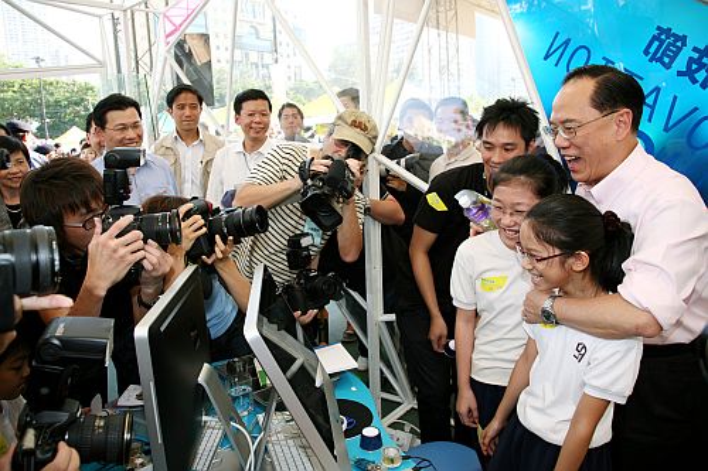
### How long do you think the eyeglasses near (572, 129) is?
0.6 ft.

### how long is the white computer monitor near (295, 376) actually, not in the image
1.4 ft.

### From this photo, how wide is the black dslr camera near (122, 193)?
0.6 ft.

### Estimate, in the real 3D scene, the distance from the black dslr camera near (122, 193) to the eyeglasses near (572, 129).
3.5 ft.

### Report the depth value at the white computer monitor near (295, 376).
5.1 ft.

